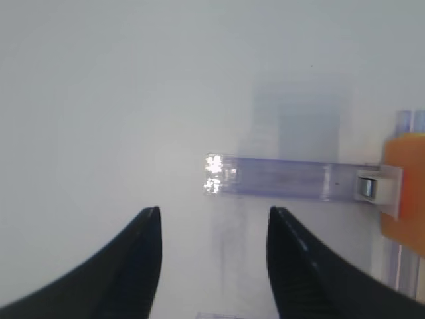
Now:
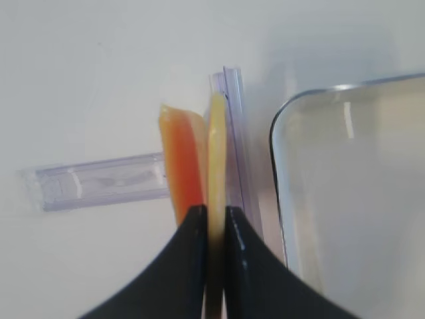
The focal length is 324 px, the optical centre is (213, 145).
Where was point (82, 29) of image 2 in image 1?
[299, 52]
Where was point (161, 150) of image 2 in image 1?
[336, 161]
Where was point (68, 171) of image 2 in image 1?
[249, 162]
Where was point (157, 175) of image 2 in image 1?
[327, 181]
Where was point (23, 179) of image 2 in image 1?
[207, 162]
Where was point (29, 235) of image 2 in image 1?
[198, 211]
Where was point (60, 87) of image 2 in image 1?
[265, 93]
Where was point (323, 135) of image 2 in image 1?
out of view
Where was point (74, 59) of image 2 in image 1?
[284, 73]
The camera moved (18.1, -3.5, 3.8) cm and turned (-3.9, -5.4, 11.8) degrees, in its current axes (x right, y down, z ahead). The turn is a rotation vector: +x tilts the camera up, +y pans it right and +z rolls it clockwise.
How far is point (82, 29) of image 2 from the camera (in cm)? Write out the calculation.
Match in image 1: (299, 52)
Lens distortion: small
Corrected for the turn = (299, 52) rotated by (3.9, 5.4, -11.8) degrees = (310, 5)
Disparity in x = 310 - 82 = 228 px
Pixels from centre = 310 - 213 = 97 px
Depth = (focal length · move right - pixels from centre · move ahead) / disparity = (324 · 18.1 - 97 · 3.8) / 228 = (5864.4 - 368.6) / 228 = 5495.8 / 228 = 24.1 cm
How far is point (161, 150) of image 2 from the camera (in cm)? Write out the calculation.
Match in image 1: (336, 161)
Lens distortion: small
Corrected for the turn = (336, 161) rotated by (3.9, 5.4, -11.8) degrees = (371, 109)
Disparity in x = 371 - 161 = 210 px
Pixels from centre = 371 - 213 = 158 px
Depth = (focal length · move right - pixels from centre · move ahead) / disparity = (324 · 18.1 - 158 · 3.8) / 210 = (5864.4 - 600.4) / 210 = 5264 / 210 = 25.1 cm
